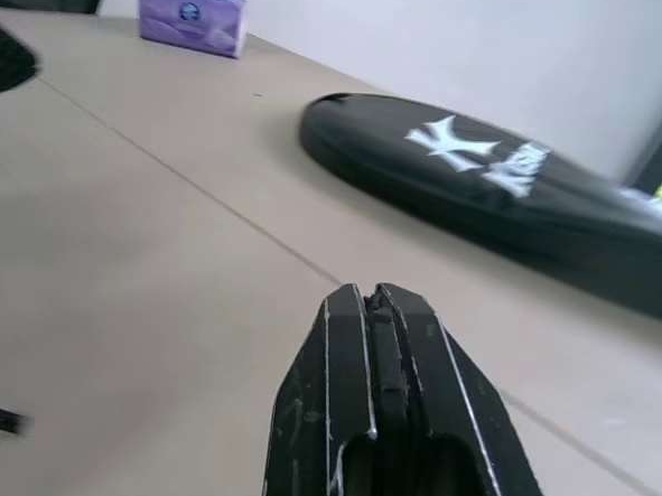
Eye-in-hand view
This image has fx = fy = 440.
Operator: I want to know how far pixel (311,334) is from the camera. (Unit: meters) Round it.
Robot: About 0.07 meters
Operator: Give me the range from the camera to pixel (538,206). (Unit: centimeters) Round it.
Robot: About 25 centimeters
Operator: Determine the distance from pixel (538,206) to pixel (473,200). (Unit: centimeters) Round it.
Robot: About 3 centimeters
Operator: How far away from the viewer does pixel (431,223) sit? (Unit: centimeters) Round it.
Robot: About 28 centimeters
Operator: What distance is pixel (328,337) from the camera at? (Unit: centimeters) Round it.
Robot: About 7 centimeters
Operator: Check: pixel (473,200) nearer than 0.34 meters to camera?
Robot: Yes
